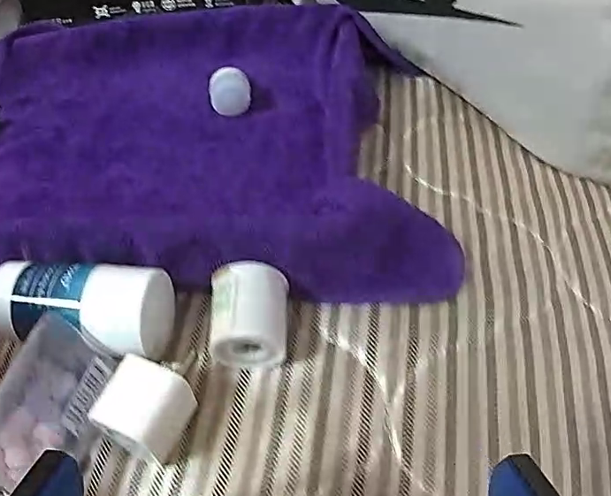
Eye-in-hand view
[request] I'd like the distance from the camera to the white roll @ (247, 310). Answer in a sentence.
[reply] From the viewpoint of this photo, the white roll @ (247, 310) is 7.6 in away.
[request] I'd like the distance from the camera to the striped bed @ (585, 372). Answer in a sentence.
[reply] From the viewpoint of this photo, the striped bed @ (585, 372) is 7.6 in away.
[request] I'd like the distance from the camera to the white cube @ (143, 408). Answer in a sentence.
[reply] From the viewpoint of this photo, the white cube @ (143, 408) is 6.8 in away.
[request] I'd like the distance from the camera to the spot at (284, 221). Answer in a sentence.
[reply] From the viewpoint of this photo, the spot at (284, 221) is 8.0 in away.
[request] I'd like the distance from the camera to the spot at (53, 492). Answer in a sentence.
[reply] From the viewpoint of this photo, the spot at (53, 492) is 3.4 in away.
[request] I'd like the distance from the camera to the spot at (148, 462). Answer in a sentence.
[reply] From the viewpoint of this photo, the spot at (148, 462) is 7.2 in away.
